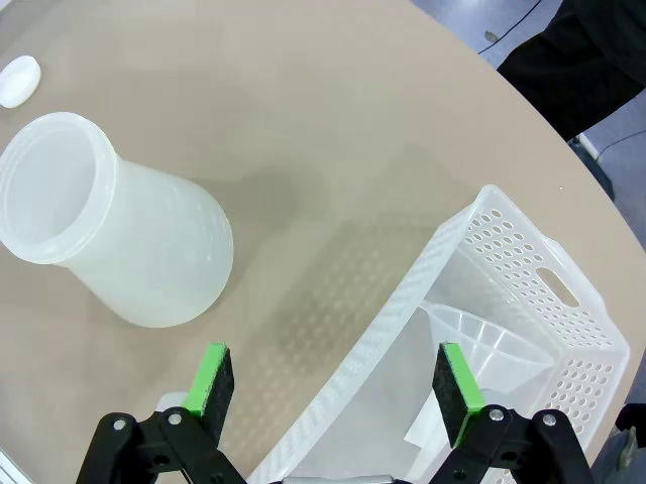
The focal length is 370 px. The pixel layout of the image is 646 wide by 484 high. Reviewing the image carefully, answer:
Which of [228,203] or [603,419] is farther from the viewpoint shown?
[603,419]

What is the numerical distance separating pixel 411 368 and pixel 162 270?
201 millimetres

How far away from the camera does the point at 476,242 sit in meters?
0.272

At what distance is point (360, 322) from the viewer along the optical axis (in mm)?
270

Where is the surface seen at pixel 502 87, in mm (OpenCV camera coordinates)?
(186, -169, 328)

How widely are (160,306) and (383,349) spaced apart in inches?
5.11

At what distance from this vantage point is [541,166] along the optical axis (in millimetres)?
323

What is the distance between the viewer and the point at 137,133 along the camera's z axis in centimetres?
25.7

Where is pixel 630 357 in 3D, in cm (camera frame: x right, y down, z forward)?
(37.2, 13.4, 31.9)

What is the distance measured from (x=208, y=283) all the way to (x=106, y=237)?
0.126 m

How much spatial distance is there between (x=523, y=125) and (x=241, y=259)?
304 mm

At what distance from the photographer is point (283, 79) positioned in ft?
0.931

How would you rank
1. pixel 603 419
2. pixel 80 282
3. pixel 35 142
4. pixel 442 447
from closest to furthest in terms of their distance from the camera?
1. pixel 35 142
2. pixel 80 282
3. pixel 442 447
4. pixel 603 419

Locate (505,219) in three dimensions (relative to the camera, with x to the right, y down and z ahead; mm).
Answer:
(125, -20, 232)

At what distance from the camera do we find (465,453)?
0.251 feet

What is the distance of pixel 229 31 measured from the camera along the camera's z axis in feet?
0.921

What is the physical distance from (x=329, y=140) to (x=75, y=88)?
23.5 cm

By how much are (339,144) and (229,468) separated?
0.253 meters

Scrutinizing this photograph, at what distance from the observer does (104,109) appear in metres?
0.253

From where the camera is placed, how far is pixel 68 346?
0.227 meters

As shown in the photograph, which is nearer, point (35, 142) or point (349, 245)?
point (35, 142)

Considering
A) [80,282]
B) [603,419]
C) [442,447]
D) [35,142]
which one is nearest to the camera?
[35,142]

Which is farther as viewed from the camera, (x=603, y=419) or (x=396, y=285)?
(x=603, y=419)
